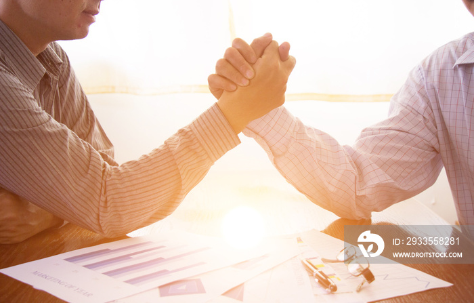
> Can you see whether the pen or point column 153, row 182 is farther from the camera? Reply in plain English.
Point column 153, row 182 sits farther back.
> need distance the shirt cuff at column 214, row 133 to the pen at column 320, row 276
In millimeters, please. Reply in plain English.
My estimate is 277 millimetres.
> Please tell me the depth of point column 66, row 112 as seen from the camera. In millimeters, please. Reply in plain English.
Maybe 1063 millimetres.
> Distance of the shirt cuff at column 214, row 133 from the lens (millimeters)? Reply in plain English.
I'd say 798 millimetres.
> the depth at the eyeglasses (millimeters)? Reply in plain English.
Its depth is about 669 millimetres.
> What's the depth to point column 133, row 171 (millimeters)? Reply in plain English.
I'd estimate 797 millimetres.
